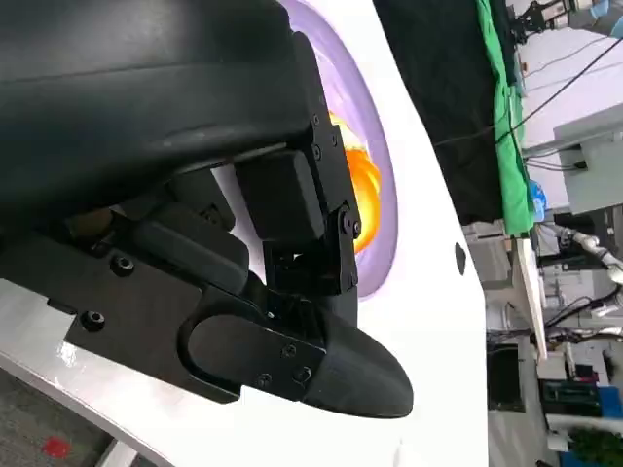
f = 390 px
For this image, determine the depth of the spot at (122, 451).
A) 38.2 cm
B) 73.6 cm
B) 73.6 cm
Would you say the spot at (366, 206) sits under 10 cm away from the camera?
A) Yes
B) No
B) No
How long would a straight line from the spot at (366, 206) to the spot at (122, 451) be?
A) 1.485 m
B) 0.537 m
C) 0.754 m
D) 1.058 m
C) 0.754 m
